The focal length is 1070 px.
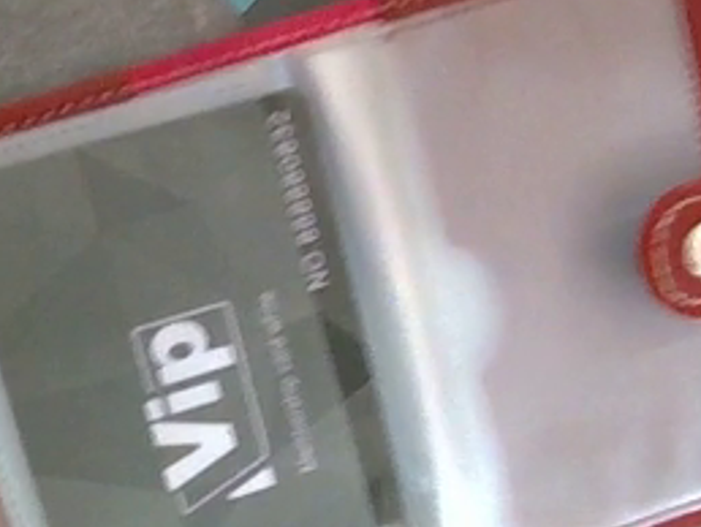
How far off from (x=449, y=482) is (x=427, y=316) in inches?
1.11

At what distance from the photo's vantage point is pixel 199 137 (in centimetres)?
15.4

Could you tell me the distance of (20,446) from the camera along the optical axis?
15.0cm

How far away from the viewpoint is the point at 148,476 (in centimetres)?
15.7

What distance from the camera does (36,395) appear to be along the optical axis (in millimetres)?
150

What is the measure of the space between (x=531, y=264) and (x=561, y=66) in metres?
0.032

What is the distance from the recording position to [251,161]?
0.157m

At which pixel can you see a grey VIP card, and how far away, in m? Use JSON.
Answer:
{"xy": [188, 397], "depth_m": 0.157}

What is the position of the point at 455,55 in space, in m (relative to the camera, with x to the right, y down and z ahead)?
(0.016, -0.032, 0.170)

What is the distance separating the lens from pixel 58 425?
152 millimetres

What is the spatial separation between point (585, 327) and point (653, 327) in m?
0.012

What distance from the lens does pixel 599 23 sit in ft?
0.576

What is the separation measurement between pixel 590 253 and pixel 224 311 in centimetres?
6.3

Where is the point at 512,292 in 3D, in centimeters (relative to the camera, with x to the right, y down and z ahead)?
(2.6, 0.5, 17.8)

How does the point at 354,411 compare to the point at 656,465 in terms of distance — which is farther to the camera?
the point at 656,465

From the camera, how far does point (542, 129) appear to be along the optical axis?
0.175 meters

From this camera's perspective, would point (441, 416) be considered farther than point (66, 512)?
Yes
